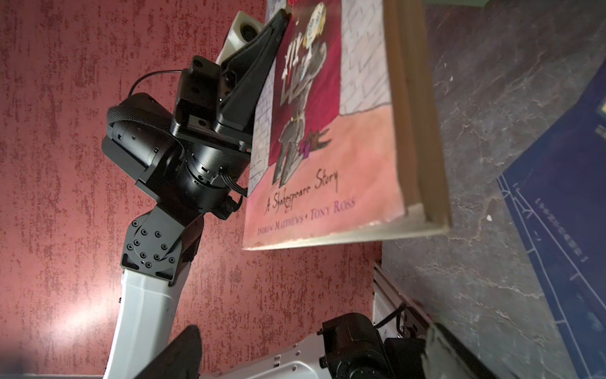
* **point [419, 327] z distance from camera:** 15.3 in
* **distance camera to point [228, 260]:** 25.8 in
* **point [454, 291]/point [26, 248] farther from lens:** Point [26, 248]
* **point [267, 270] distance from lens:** 25.9 in
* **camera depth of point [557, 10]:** 8.0 in
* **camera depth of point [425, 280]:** 15.7 in
